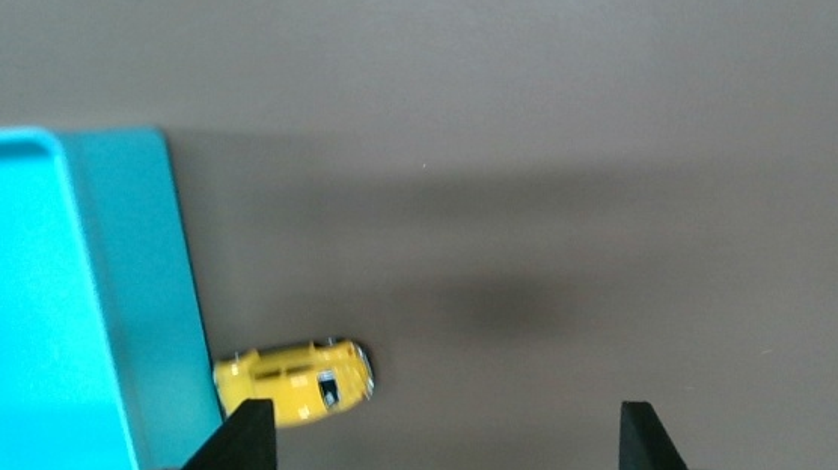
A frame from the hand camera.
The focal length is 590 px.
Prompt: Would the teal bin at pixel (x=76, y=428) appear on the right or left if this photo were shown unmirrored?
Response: left

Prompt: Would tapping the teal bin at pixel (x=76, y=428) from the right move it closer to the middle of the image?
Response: no

